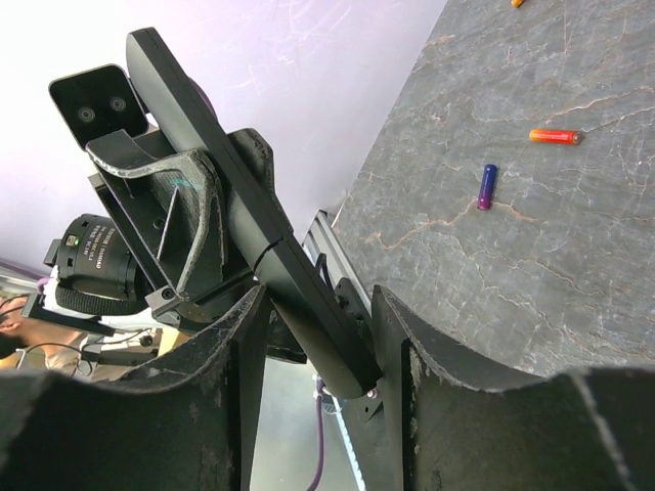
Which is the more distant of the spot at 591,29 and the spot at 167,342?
The spot at 167,342 is the more distant one.
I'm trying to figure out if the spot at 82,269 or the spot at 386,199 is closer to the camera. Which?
The spot at 82,269 sits closer.
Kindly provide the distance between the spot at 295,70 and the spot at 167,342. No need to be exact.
Best guess: 27 in.
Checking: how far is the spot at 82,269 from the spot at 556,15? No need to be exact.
Around 18 in, point to point.
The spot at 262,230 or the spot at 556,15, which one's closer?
Going with the spot at 262,230.
